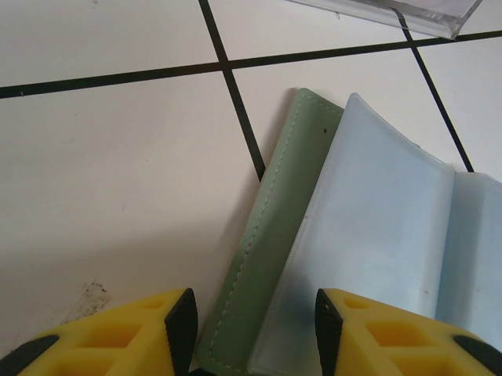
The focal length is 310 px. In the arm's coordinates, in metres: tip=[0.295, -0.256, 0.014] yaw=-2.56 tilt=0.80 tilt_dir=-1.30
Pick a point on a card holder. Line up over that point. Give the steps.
Card holder: at (263, 236)
Spot straight below the gripper: (249, 301)
Offset right in the image: about 0.004 m
Offset up in the image: about 0.021 m
Image right, in the arm's axes = (cos(yaw), sin(yaw)) = (cos(-2.56), sin(-2.56)) = (-0.836, -0.549)
Image up, in the arm's axes = (-sin(yaw), cos(yaw)) = (0.549, -0.836)
Move = offset right * image right + offset up * image up = 0.004 * (-0.836, -0.549) + 0.021 * (0.549, -0.836) = (0.008, -0.020) m
Target = tip + move = (0.295, -0.256) + (0.008, -0.020) = (0.303, -0.276) m
Distance to move = sqrt(0.008^2 + (-0.020)^2) = 0.022 m
Lined up before moving (within 0.02 m)? 0.022 >= 0.02, so no
